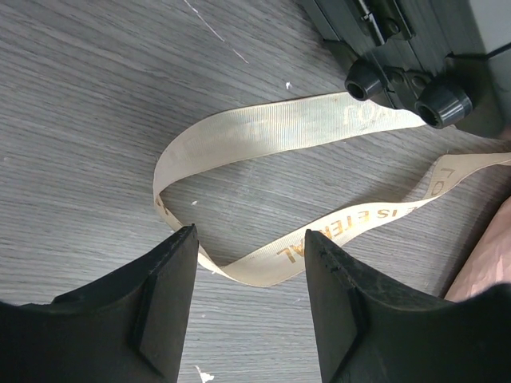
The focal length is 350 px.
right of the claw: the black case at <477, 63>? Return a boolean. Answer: True
